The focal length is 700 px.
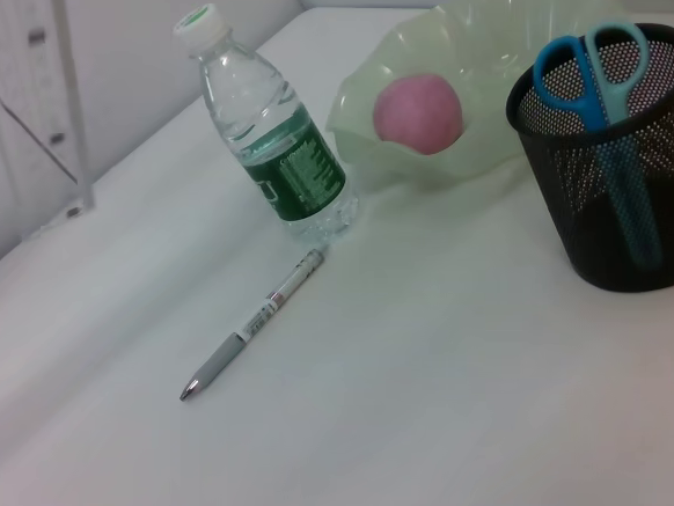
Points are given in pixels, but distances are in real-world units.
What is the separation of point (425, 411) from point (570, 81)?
0.18 metres

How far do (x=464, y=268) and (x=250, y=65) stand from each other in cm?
18.8

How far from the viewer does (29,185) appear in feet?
2.73

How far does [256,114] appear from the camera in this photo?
46.0cm

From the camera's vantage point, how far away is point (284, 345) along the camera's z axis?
1.510 feet

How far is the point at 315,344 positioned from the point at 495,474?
0.16 m

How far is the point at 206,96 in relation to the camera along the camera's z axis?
0.47m

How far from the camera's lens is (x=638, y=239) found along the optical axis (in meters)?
0.33

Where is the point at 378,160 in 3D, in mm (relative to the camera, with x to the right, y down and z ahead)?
(28, -63, 478)

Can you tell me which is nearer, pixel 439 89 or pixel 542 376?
pixel 542 376

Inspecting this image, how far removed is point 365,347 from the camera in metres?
0.42

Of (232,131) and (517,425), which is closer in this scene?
(517,425)

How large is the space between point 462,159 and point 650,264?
14.9cm

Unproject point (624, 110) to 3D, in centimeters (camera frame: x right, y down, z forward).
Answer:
(13.4, -6.6, 33.0)

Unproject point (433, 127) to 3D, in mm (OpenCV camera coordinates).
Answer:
(68, -87, 492)

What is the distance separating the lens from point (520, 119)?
33.7 cm

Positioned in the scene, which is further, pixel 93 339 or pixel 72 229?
pixel 72 229

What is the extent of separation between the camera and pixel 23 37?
78.4 centimetres

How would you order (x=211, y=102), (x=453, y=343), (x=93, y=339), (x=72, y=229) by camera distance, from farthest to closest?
1. (x=72, y=229)
2. (x=93, y=339)
3. (x=211, y=102)
4. (x=453, y=343)

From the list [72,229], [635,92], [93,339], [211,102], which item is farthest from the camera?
[72,229]

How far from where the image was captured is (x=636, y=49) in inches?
12.87

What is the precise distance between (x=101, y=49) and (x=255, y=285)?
0.45m

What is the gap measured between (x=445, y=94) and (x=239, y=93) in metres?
0.15
